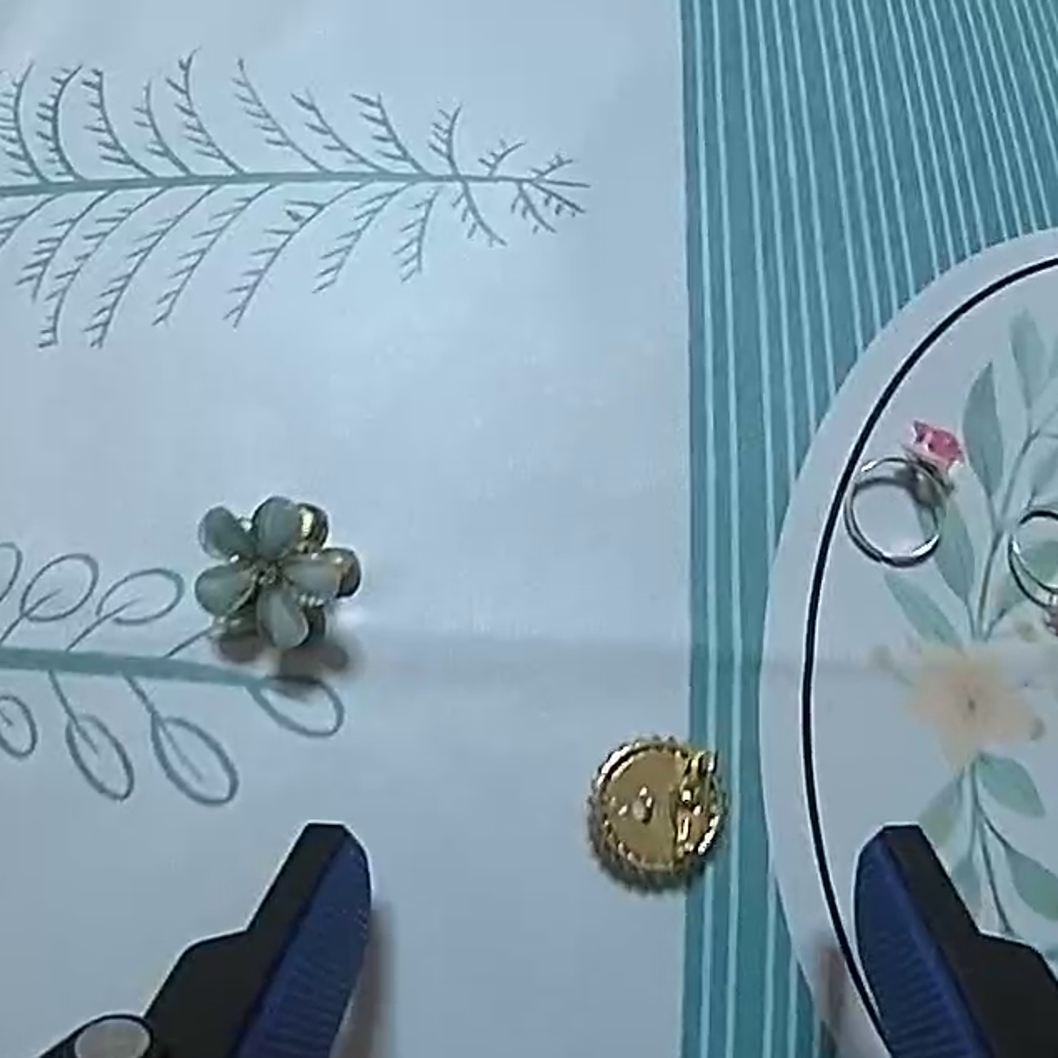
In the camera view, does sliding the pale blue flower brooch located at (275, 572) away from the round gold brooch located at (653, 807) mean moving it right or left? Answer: Left
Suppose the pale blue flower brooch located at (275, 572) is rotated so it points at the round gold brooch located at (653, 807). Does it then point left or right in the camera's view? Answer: Right
